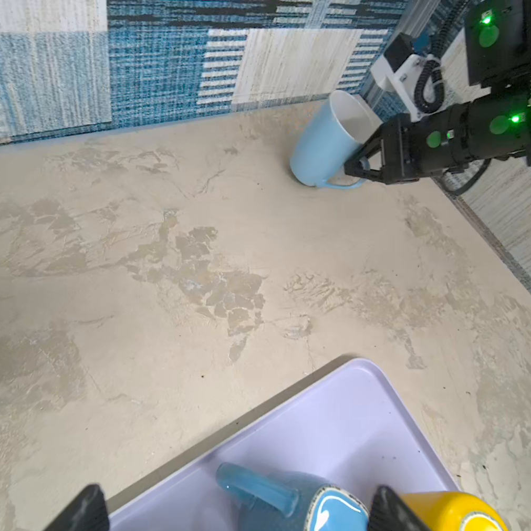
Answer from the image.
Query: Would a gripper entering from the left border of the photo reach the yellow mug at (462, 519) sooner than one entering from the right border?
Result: no
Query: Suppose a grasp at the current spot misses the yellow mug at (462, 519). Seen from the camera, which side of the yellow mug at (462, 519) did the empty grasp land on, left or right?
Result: left
